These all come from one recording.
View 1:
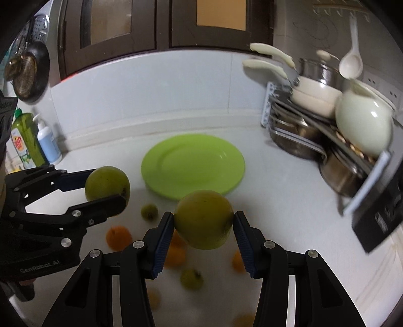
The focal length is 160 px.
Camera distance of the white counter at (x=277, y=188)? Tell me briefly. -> 297 mm from the camera.
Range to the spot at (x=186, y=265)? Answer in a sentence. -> That's 186 mm.
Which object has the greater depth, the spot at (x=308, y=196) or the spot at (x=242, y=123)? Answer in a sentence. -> The spot at (x=242, y=123) is farther.
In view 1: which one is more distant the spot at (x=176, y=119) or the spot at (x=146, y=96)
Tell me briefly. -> the spot at (x=176, y=119)
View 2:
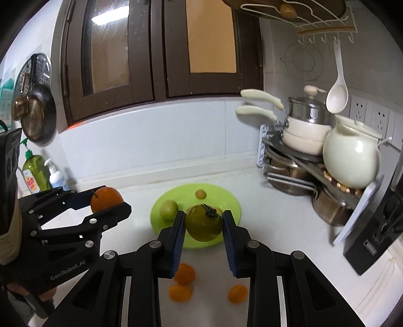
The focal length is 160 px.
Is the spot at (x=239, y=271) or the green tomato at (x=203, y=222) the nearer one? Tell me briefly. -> The spot at (x=239, y=271).
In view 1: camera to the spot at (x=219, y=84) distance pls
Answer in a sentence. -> The depth is 413 mm.
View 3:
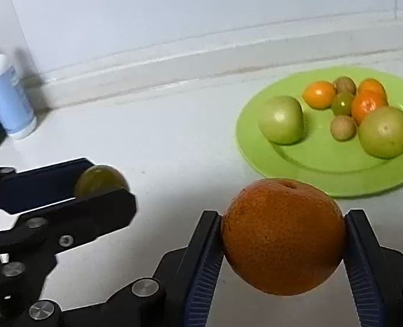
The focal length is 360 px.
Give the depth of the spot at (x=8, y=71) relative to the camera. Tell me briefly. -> Roughly 488 mm.
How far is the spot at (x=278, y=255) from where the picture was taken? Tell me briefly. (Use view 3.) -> Somewhere near 103 mm.
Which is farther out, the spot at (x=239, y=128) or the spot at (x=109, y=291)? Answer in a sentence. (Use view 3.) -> It would be the spot at (x=239, y=128).
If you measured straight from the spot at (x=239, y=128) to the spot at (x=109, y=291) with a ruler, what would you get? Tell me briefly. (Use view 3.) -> roughly 216 mm
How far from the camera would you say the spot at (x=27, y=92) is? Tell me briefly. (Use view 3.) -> About 578 mm from the camera.
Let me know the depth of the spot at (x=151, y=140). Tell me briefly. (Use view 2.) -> 463 mm from the camera.
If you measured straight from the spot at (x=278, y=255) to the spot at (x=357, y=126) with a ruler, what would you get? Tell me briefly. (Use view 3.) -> Just about 293 mm.
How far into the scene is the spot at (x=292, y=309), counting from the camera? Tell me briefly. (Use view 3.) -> 241 mm.
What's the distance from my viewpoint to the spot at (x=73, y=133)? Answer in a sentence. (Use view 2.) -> It's 376 mm away.
